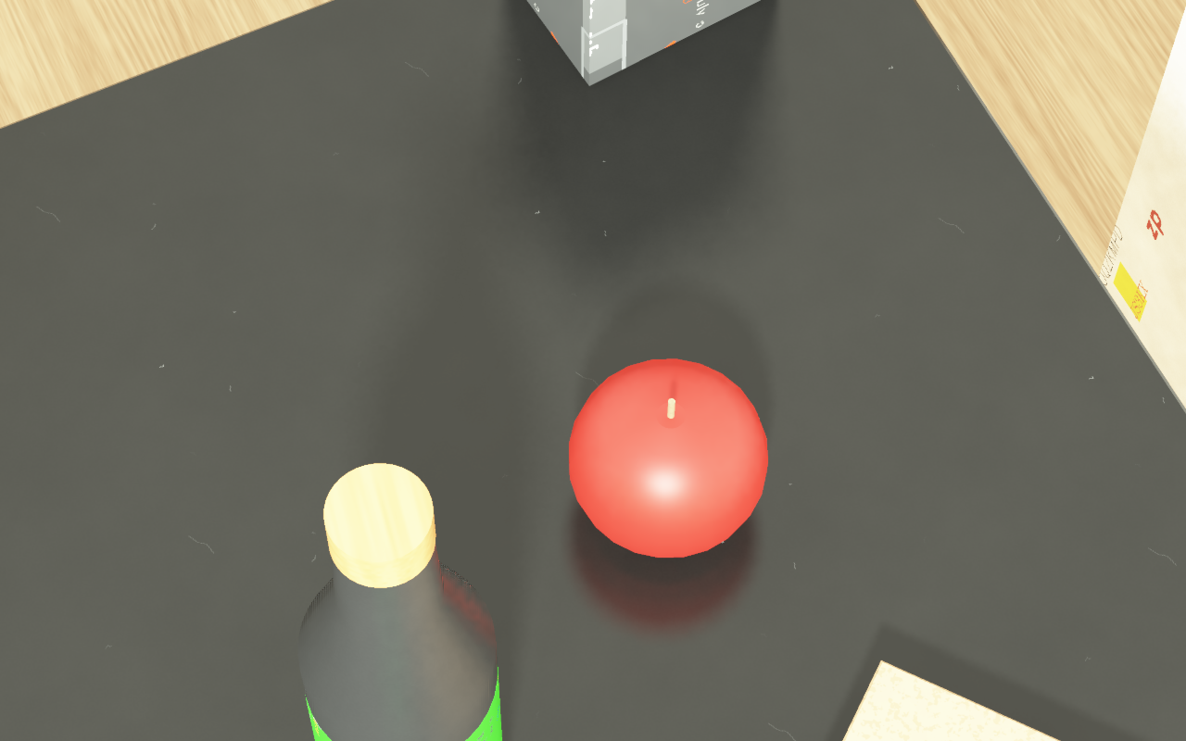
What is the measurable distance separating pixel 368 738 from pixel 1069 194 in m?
1.34

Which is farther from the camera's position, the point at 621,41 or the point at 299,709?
the point at 621,41

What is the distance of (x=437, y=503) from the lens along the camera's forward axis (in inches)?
40.77

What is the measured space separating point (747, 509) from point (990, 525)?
98mm

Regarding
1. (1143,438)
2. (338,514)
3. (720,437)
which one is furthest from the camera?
(1143,438)

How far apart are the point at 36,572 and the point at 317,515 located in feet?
0.34

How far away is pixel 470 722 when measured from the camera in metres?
0.86

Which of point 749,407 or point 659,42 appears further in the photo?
point 659,42

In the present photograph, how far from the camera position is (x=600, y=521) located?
3.265 feet

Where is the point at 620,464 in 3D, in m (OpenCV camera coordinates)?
(0.009, 0.032, 0.978)

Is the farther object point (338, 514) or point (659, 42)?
point (659, 42)

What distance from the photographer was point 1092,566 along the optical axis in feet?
3.36

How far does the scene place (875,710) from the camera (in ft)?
3.19

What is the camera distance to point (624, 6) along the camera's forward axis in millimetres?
1089

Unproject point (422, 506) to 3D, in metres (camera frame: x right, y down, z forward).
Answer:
(-0.047, 0.037, 0.779)

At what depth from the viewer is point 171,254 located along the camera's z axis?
3.560ft

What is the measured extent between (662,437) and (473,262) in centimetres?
14.4

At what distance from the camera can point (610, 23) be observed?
109.3 centimetres

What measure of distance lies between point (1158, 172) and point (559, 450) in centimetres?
68.9

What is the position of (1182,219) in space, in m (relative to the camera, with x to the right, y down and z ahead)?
(0.337, -0.086, 1.625)

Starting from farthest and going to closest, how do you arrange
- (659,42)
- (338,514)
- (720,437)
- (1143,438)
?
(659,42) > (1143,438) > (720,437) > (338,514)

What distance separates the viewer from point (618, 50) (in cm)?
111.3

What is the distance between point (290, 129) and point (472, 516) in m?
0.18
